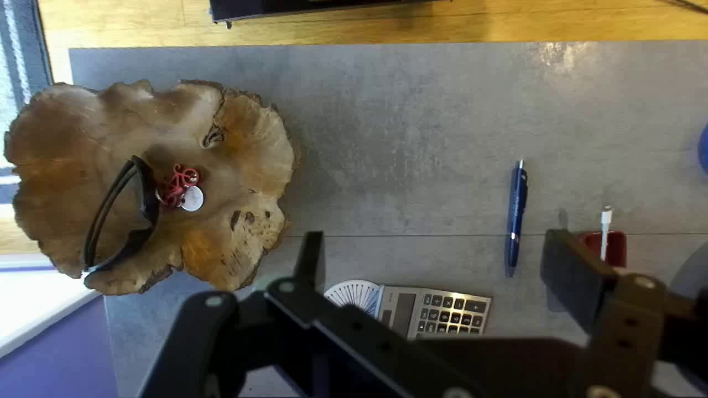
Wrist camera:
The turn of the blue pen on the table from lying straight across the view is 88°.
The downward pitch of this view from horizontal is 79°.
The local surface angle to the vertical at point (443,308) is 86°.
